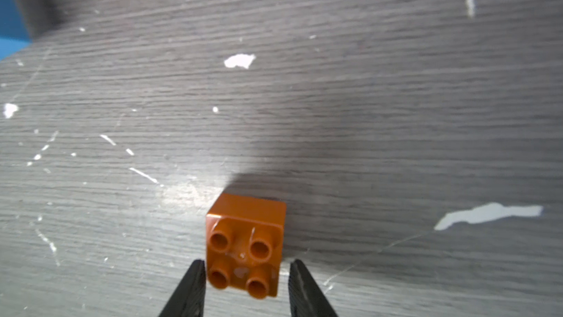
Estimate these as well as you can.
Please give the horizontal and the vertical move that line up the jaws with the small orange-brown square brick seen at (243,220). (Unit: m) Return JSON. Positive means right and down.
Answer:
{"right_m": -0.004, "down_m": -0.021}
